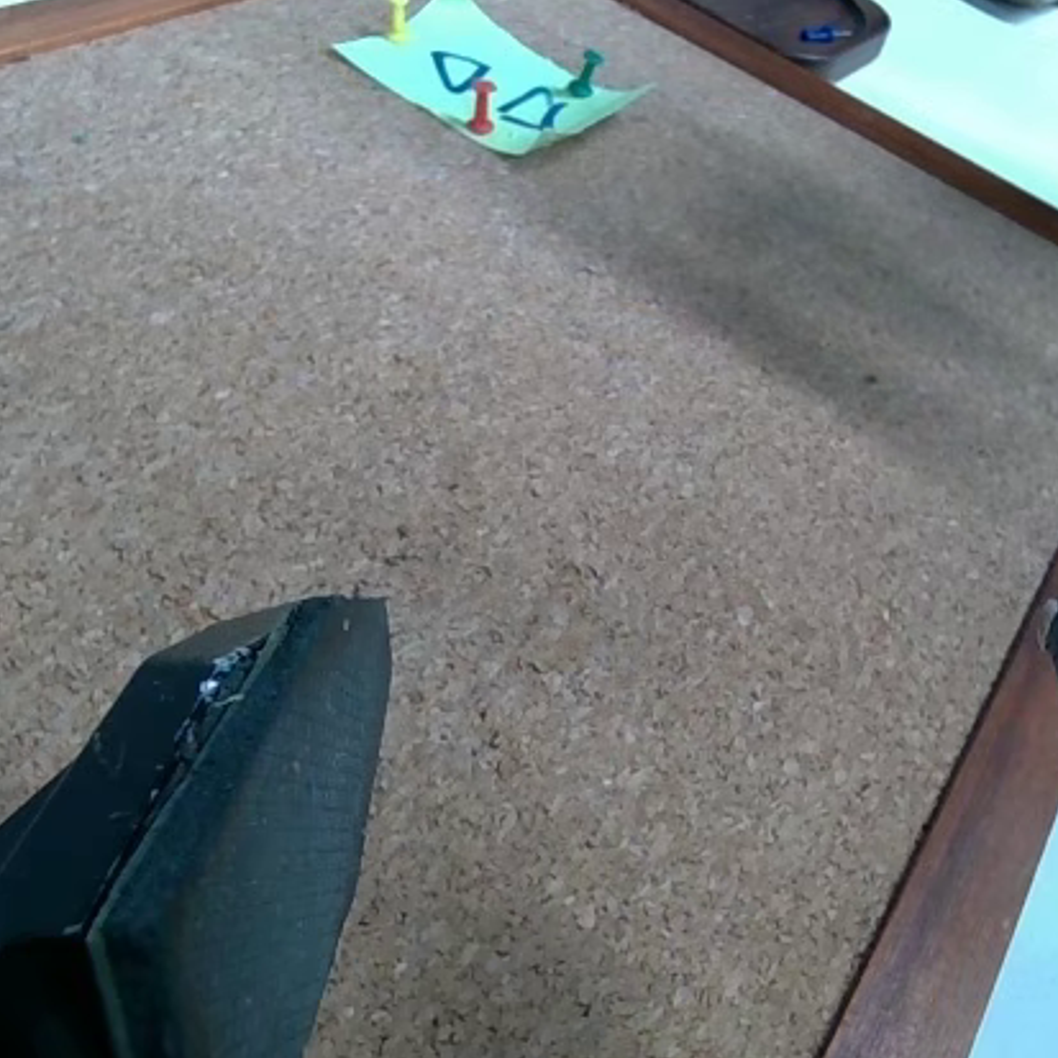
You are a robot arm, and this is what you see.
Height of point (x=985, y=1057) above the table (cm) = 0
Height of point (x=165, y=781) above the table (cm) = 8
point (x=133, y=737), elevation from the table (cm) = 8
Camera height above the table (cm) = 14
